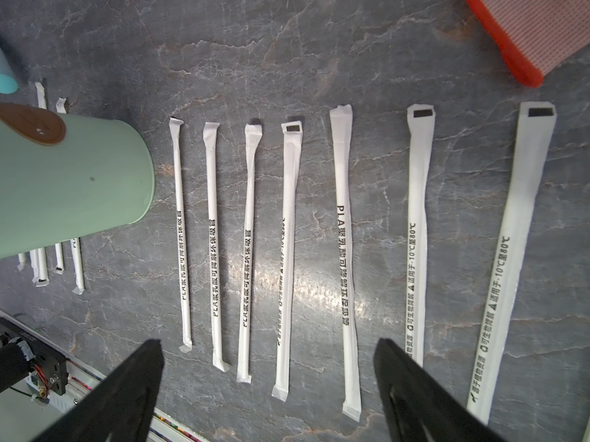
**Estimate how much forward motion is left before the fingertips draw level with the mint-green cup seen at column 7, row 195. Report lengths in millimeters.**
77mm

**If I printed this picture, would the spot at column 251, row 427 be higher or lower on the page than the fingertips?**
lower

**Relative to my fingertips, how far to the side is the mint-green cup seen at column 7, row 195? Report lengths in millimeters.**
161mm to the left

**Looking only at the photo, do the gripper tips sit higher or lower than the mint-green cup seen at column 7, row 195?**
lower

